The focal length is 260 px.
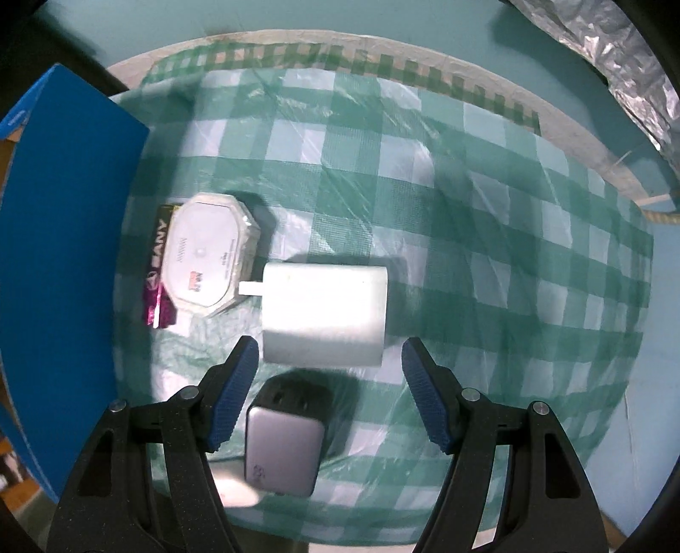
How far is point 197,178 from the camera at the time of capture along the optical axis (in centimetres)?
14.9

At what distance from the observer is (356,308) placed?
0.119m

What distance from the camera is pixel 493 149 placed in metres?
0.141

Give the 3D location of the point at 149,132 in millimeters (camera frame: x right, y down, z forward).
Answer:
(-143, -114, 149)

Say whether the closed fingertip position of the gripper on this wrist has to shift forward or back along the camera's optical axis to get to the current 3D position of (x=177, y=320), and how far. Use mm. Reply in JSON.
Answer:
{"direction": "forward", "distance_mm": 22}

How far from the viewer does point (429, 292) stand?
145 millimetres

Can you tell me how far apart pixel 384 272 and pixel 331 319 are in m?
0.033

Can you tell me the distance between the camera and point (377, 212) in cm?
14.6

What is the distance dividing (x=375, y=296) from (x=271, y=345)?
0.054m

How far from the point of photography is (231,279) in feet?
0.422

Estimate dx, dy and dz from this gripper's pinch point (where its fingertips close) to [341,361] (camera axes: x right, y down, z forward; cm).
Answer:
(0.5, 0.4, -0.9)

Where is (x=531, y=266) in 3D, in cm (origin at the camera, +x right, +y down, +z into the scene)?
(14.0, -0.6, 14.2)

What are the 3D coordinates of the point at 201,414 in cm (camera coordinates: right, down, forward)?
(-4.0, 4.3, 6.6)

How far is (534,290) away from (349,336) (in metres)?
0.137

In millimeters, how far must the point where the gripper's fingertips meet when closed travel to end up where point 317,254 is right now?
52

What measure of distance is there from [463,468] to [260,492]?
154mm

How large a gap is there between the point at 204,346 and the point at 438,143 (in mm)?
198

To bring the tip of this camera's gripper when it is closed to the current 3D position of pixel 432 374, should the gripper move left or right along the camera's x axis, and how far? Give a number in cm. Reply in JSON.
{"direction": "right", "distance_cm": 3.6}

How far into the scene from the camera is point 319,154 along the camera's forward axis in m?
0.146

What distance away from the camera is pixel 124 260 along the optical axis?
15.1cm

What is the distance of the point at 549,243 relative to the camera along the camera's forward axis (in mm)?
140

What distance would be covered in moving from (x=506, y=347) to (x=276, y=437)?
6.02 inches
